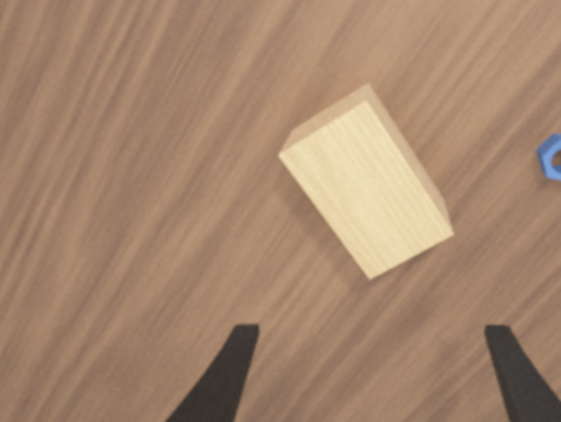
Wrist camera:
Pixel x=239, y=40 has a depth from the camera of 14.7 cm.
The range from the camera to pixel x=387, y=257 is 14.4 cm.
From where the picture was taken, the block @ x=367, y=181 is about 13.5 cm away.
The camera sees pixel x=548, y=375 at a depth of 18.1 cm.
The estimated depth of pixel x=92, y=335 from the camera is 20.9 cm.
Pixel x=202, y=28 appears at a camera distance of 14.8 cm.
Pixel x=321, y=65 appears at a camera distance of 14.6 cm.
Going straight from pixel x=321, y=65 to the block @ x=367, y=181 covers 4.0 cm.
